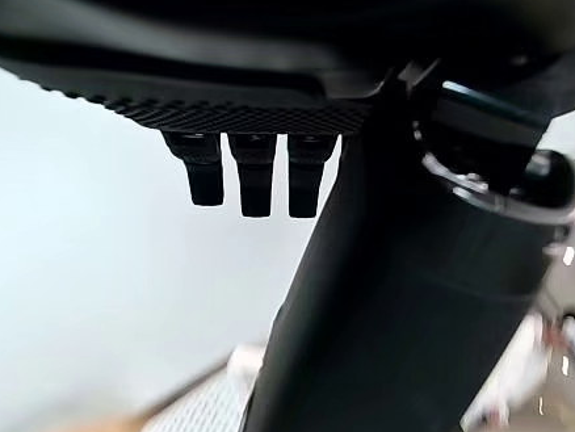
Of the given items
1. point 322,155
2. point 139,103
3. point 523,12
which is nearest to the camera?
point 523,12

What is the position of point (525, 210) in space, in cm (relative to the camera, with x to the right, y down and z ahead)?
(3.8, -0.1, 6.4)

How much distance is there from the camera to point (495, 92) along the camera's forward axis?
0.209 ft

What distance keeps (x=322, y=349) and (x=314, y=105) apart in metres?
0.05

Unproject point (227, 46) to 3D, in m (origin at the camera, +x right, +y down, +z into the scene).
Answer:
(-0.009, -0.026, 0.061)

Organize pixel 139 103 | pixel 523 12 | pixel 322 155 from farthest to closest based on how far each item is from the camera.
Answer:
1. pixel 322 155
2. pixel 139 103
3. pixel 523 12

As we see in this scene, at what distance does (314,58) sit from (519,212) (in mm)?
41

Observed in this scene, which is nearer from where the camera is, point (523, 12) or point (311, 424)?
point (523, 12)

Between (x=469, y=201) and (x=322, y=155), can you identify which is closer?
(x=469, y=201)

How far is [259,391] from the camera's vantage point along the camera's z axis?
0.11m

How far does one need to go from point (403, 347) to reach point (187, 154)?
112mm

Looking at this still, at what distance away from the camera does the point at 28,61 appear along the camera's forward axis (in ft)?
0.20

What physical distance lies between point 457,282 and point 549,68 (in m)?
0.04

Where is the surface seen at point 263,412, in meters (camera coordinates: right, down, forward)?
(-0.006, 0.050, 0.103)

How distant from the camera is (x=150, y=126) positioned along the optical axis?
8.6 centimetres

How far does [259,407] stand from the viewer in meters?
0.11

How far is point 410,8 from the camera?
54 mm

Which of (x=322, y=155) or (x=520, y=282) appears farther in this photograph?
(x=322, y=155)

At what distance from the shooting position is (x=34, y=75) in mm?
65

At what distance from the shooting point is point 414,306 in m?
0.07

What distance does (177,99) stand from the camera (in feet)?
0.24

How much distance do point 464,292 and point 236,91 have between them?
0.05 meters

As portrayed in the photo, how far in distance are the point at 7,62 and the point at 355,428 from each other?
0.321 ft
